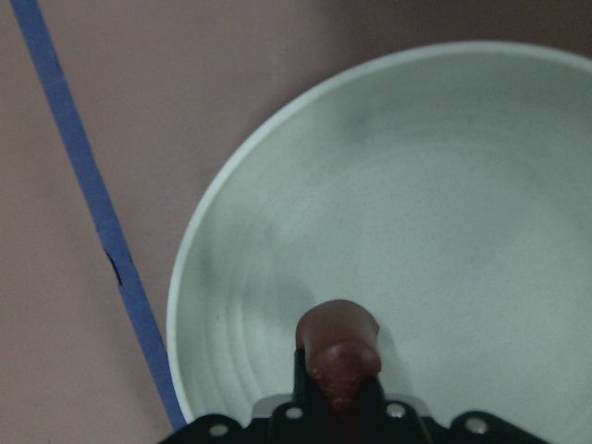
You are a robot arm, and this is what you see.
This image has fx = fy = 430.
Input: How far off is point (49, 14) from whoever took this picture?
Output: approx. 15.3 centimetres
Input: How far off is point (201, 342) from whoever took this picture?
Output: approx. 16.1 centimetres
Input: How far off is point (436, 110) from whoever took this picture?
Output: approx. 14.3 centimetres
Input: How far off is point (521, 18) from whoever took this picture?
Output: approx. 14.4 centimetres
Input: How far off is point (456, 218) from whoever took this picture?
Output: approx. 15.8 centimetres
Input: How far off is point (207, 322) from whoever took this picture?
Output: approx. 16.2 centimetres
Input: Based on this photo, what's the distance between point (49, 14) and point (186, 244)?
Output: approx. 9.8 centimetres
